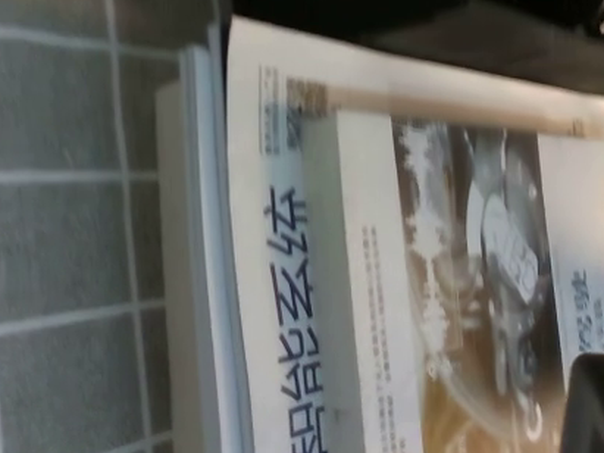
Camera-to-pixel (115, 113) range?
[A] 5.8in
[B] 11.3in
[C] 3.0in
[B] 11.3in
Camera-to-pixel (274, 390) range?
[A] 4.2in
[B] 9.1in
[B] 9.1in
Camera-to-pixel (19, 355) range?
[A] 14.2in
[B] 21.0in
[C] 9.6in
[C] 9.6in
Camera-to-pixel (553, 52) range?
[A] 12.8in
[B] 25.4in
[A] 12.8in
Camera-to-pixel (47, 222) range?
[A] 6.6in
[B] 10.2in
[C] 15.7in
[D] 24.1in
[B] 10.2in
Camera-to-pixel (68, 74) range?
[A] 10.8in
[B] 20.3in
[A] 10.8in
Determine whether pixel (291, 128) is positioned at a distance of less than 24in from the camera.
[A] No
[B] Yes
[B] Yes
